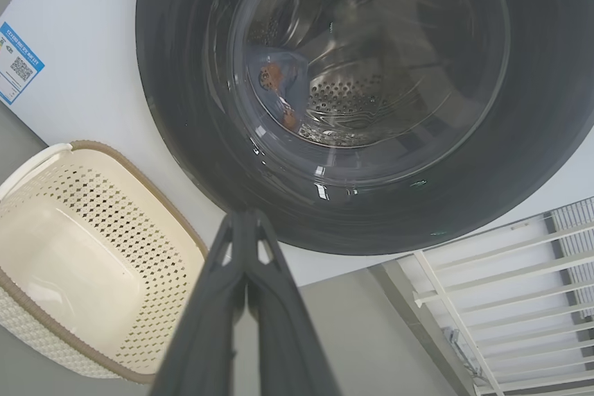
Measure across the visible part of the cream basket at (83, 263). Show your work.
True size ≈ 23.5 cm
Opposite edges: (39, 352), (132, 166)
Size in pixels = √((132 − 39)² + (352 − 166)²) = 208 px
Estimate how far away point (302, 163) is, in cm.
44.7
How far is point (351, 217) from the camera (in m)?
0.425
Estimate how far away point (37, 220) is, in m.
0.463
